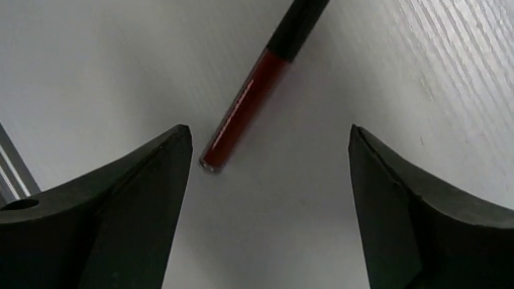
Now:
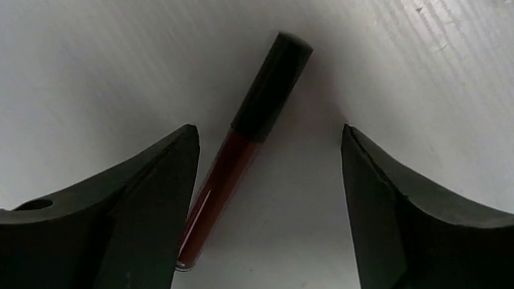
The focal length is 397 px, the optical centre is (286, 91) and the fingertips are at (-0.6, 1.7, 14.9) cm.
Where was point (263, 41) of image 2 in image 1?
out of view
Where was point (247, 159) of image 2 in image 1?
[278, 75]
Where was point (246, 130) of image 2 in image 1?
[278, 50]
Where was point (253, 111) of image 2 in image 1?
[283, 33]
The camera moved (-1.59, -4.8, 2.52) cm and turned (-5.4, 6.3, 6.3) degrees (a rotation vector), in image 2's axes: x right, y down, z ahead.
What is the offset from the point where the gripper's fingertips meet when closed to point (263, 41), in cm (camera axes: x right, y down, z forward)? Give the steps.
In image 1: out of view, so can't triangulate
Estimated depth ≈ 14.2 cm
Right of the camera = (x - centre x) × depth / focal length = (263 - 286) × 14.2 / 397 = -0.8 cm
Down from the camera = (y - centre y) × depth / focal length = (41 - 91) × 14.2 / 397 = -1.8 cm
From the fingertips = (right, down, depth) - fingertips = (-0.8, -1.8, 14.2) - (-0.6, 1.7, 14.9) = (-0.2, -3.5, -0.7) cm
Is that point where the fingertips would close? no
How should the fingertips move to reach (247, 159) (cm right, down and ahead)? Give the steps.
In image 1: (278, 75)
Lens distortion: small
Corrected for the turn = (278, 75) rotated by (5.4, -6.3, -6.3) degrees = (230, 40)
Shift in y = 40 - 159 = -119 px
Pixels from centre = 40 - 91 = -51 px
Depth = (focal length × move down - pixels from centre × move ahead) / shift = (397 × (-4.8) - (-51) × 2.52) / (-119) = (-1905.6 - (-128.52)) / (-119) = -1777.08 / (-119) = 14.9 cm
Right of the camera = (x - centre x) × depth / focal length = (247 - 286) × 14.9 / 397 = -1.5 cm
Down from the camera = (y - centre y) × depth / focal length = (159 - 91) × 14.9 / 397 = 2.6 cm
From the fingertips = (right, down, depth) - fingertips = (-1.5, 2.6, 14.9) - (-0.6, 1.7, 14.9) = (-0.9, 0.9, 0.0) cm
Is that point where the fingertips would close? yes
